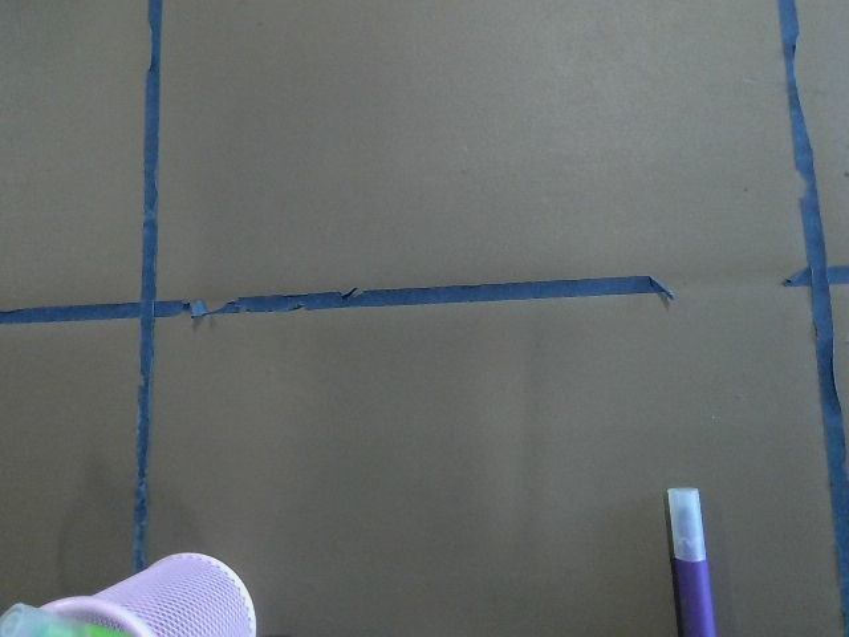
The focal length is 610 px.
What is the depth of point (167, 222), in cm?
39.4
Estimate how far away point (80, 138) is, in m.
0.410
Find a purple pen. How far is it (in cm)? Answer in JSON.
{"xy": [691, 571], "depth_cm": 31.9}
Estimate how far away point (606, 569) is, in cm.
33.6
